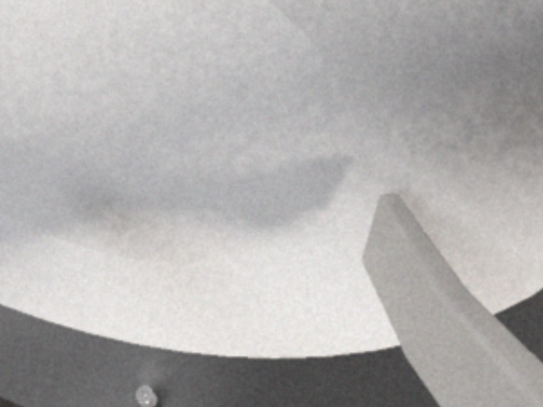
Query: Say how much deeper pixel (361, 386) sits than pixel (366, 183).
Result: About 137 mm
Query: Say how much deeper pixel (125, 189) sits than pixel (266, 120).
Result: About 28 mm
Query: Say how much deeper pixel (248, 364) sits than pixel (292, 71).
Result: About 163 mm
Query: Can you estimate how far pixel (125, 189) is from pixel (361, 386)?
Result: About 172 mm
